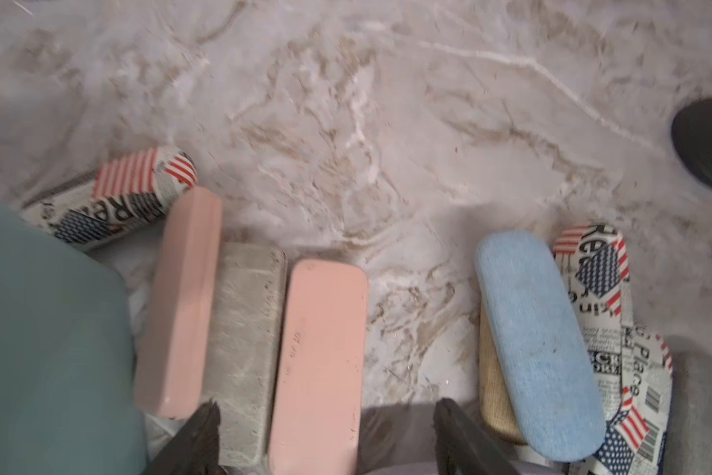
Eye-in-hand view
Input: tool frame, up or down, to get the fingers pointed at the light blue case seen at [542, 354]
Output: down
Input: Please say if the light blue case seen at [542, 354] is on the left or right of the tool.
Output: right
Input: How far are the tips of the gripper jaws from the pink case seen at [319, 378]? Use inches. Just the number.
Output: 7
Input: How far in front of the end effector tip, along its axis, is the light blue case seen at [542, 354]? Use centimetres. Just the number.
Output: 11
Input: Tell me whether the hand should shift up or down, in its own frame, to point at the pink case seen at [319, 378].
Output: down
